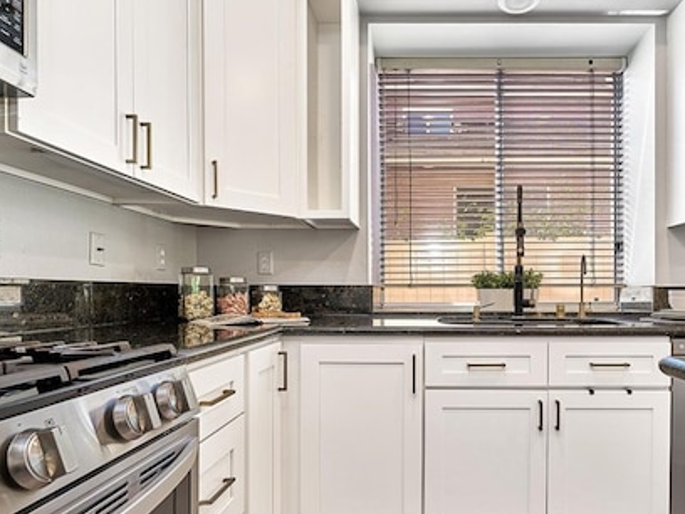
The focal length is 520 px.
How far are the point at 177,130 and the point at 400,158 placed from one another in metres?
1.34

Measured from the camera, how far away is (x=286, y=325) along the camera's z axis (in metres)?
2.04

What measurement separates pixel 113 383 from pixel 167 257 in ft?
5.12

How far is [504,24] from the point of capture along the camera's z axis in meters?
2.54

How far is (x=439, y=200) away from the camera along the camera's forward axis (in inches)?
110

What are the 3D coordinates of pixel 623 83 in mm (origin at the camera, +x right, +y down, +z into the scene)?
(1520, -940, 2693)

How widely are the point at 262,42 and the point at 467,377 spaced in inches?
59.8

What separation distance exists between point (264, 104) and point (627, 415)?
1844 mm

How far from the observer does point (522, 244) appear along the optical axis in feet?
8.45

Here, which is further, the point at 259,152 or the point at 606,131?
the point at 606,131

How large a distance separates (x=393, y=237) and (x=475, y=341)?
101 cm

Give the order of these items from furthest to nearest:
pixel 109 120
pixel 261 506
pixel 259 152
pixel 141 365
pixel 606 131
pixel 606 131
pixel 259 152
pixel 261 506
pixel 109 120
pixel 141 365

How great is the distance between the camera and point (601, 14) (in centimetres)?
247

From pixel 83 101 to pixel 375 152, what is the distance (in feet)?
5.56

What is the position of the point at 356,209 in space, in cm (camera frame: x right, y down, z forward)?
(8, -22, 247)

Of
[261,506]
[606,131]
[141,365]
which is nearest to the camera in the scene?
[141,365]

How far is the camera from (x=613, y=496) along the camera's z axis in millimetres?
1787

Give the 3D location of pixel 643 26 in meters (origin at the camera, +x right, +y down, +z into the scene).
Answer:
(1.49, -1.14, 2.47)

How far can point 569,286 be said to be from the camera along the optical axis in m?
2.58

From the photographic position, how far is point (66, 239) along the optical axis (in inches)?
68.6

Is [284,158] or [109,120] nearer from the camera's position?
[109,120]

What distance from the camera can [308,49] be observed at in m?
2.53

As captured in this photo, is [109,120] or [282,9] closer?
[109,120]
